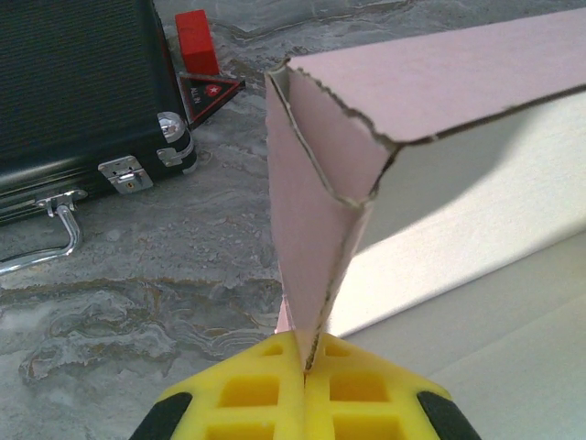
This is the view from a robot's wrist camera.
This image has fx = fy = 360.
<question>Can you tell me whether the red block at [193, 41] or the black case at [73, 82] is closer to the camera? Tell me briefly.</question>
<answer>The black case, by the look of it.</answer>
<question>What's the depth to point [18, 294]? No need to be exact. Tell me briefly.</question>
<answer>Roughly 263 millimetres.</answer>
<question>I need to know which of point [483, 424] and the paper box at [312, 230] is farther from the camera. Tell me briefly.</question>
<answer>point [483, 424]</answer>
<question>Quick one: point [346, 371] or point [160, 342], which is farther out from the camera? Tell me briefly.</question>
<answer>The more distant is point [160, 342].</answer>
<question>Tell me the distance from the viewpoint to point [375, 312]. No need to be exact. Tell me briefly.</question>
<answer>It's 156 millimetres away.</answer>
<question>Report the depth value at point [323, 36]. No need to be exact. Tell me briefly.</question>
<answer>The camera is 377 millimetres from point [323, 36].</answer>
